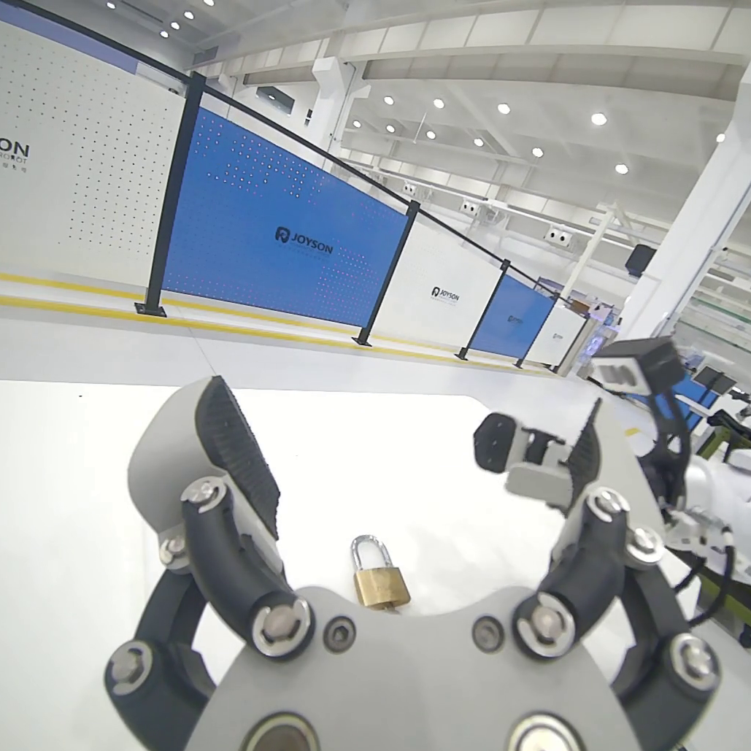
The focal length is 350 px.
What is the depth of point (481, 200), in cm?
666.4
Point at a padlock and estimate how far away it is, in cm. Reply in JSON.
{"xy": [379, 577], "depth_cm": 30.5}
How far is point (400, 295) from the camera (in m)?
2.97
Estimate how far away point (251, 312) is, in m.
2.23
